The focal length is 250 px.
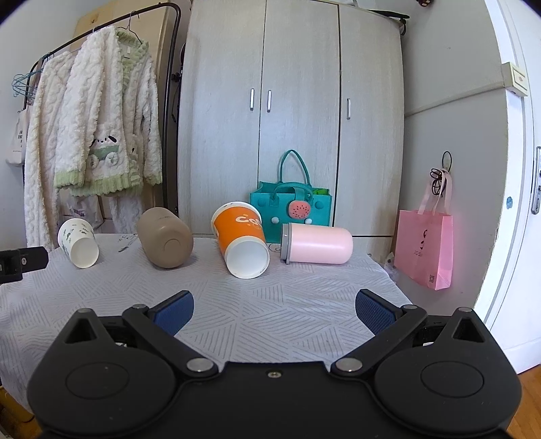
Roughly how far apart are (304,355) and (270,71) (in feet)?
3.59

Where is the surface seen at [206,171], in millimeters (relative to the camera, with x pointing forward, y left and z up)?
(1034, 284, 275)

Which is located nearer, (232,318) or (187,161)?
(232,318)

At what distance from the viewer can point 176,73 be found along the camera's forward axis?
1.11m

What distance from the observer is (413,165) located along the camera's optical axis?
104.5 centimetres

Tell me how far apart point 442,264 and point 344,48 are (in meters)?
1.03

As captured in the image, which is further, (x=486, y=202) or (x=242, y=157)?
(x=242, y=157)

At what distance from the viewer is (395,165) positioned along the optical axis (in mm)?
1106

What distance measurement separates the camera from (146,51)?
0.74 metres

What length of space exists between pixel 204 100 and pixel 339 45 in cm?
68.5

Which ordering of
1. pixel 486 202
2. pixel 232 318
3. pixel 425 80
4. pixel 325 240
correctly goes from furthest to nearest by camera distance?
1. pixel 425 80
2. pixel 486 202
3. pixel 325 240
4. pixel 232 318

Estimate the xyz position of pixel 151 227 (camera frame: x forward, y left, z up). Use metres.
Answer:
(0.336, 0.175, 0.011)

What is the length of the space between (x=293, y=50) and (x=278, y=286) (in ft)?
3.51

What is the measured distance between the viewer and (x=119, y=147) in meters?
0.70

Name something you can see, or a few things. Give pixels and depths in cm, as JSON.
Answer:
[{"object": "white cup", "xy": [77, 243], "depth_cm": 29.9}, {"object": "teal felt bag", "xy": [292, 206], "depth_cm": 88.2}, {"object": "pink paper bag", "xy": [424, 248], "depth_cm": 82.9}, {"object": "wardrobe", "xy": [290, 111], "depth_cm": 99.2}, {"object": "orange cup", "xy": [241, 239], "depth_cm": 32.5}]

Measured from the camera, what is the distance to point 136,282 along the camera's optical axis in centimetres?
29.8

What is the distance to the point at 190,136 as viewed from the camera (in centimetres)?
98.2

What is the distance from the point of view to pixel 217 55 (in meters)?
0.88
